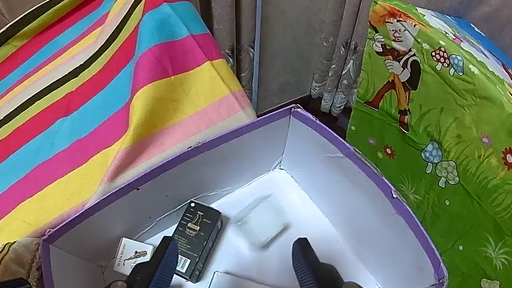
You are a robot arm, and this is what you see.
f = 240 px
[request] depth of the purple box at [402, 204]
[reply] 17.0cm.
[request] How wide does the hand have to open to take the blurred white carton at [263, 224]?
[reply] 5.9cm.
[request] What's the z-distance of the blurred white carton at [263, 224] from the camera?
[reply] 28.3cm.
